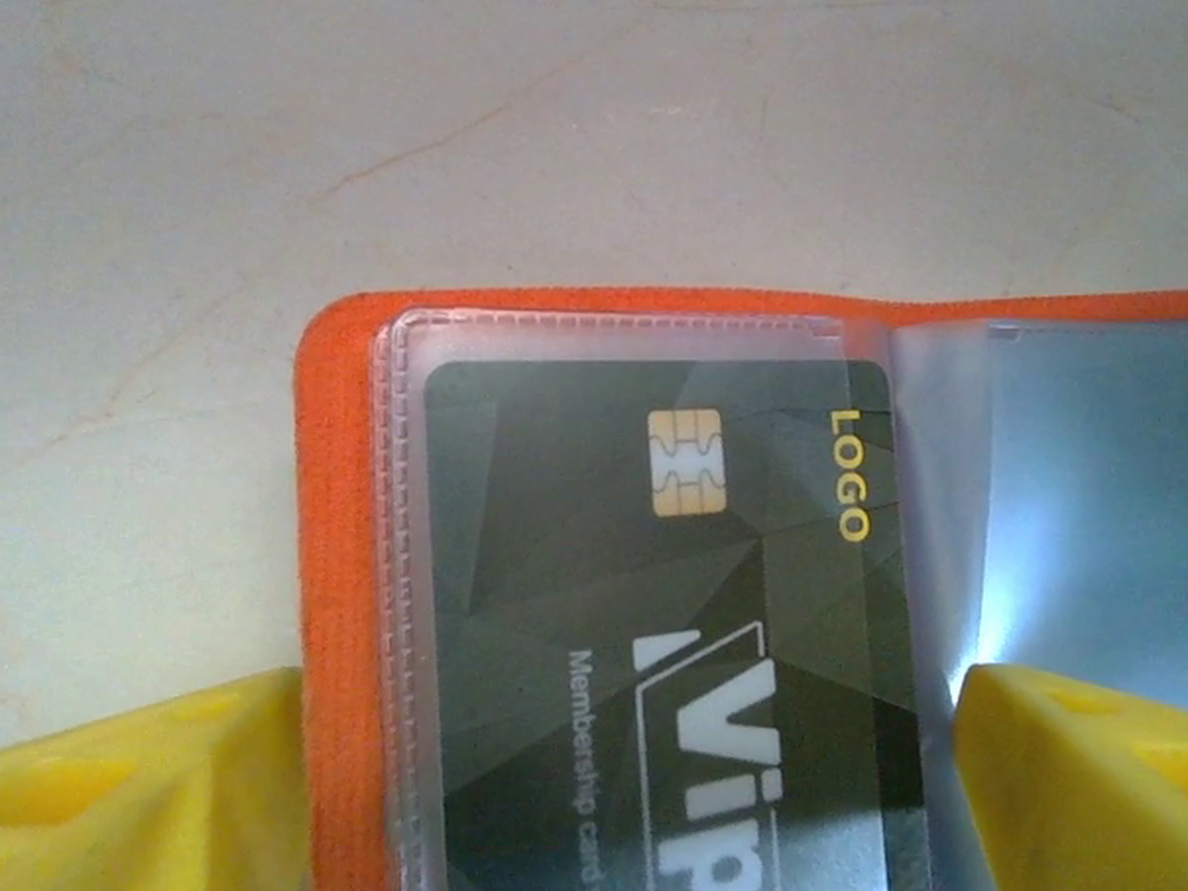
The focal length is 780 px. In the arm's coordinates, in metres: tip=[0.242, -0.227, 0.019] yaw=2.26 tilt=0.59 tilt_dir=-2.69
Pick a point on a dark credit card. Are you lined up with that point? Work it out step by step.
Dark credit card: pixel (673, 648)
Going straight down, the gripper lands at: (637, 707)
Gap right in the picture ≈ 0.001 m
Gap up in the picture ≈ 0.009 m
Picture right, in the arm's axes = (cos(yaw), sin(yaw)) = (cos(2.26), sin(2.26)) = (-0.636, 0.772)
Picture up, in the arm's axes = (-sin(yaw), cos(yaw)) = (-0.772, -0.636)
Move = gap right × picture right + gap up × picture up = 0.001 × (-0.636, 0.772) + 0.009 × (-0.772, -0.636) = (-0.008, -0.005) m
New position = tip + move = (0.242, -0.227) + (-0.008, -0.005) = (0.234, -0.232) m
Length of the move = √((-0.008)² + (-0.005)²) = 0.009 m
Lined up (within 0.02 m)? 0.009 < 0.02, so yes
